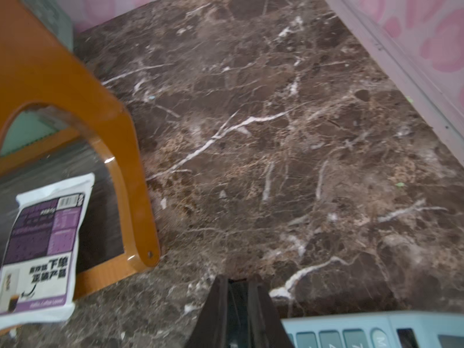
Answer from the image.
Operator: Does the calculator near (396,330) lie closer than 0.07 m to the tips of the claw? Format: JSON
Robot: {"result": false}
